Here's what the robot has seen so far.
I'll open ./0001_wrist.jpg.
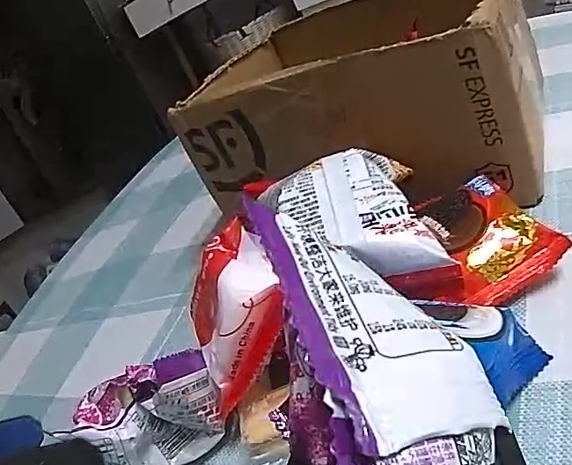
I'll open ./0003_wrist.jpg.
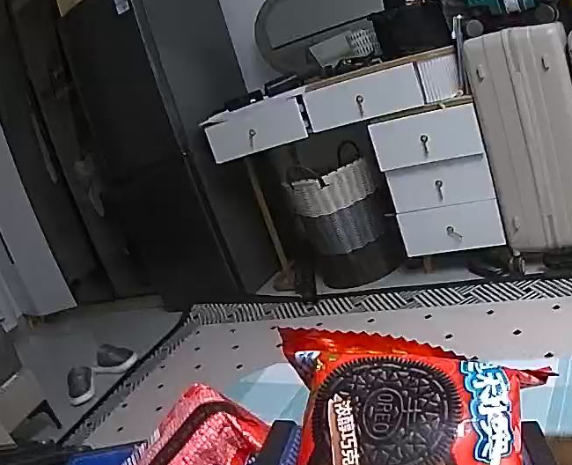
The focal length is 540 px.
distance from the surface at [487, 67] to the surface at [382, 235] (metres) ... 0.75
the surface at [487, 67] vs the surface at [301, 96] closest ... surface at [487, 67]
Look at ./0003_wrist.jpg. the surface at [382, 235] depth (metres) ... 1.96
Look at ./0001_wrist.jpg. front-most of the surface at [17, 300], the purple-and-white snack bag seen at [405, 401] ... purple-and-white snack bag seen at [405, 401]
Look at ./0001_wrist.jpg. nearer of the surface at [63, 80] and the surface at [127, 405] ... surface at [127, 405]
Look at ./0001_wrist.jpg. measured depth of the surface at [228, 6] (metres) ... 2.22
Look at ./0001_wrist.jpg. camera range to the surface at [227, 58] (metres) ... 1.93
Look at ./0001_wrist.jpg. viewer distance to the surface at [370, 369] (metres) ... 0.09
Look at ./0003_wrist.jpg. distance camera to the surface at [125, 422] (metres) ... 1.67
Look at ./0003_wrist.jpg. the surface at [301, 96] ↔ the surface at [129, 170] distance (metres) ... 0.91
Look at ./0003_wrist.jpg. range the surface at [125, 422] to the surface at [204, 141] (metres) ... 1.10
